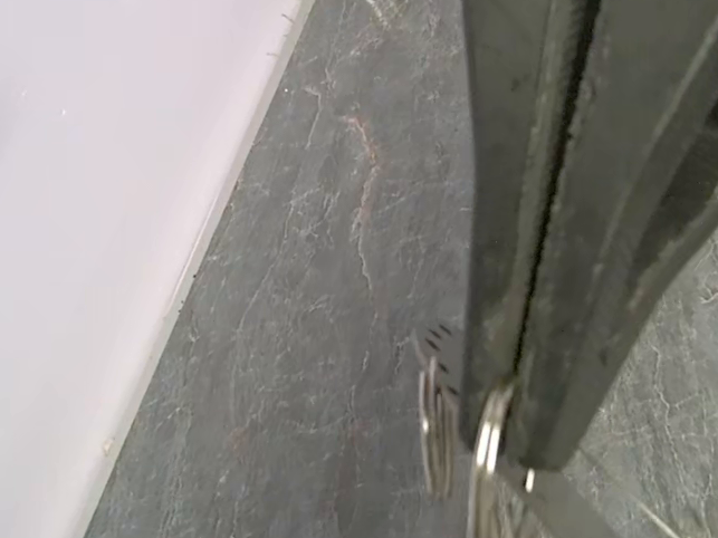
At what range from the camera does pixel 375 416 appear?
1.602 ft

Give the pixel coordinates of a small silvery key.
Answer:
(439, 426)

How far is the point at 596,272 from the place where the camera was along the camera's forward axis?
8.5 centimetres

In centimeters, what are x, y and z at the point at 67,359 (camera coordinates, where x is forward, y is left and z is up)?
(62.7, 21.3, -6.1)

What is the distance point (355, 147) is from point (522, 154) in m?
0.55

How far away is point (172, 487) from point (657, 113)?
534mm

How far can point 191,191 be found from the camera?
706 mm

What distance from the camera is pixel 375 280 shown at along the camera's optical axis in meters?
0.54

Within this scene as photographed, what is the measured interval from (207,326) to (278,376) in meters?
0.10

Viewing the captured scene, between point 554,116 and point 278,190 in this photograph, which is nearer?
point 554,116

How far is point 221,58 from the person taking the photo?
2.416ft

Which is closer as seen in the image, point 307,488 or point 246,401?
point 307,488

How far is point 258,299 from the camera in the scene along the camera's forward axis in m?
0.61

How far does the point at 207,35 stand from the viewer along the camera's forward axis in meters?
0.73

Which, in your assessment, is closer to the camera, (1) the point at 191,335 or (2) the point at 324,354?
(2) the point at 324,354

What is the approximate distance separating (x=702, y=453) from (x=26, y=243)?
19.30 inches

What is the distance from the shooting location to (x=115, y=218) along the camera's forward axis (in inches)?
25.86

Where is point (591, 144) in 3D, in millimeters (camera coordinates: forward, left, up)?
(83, -27, 14)
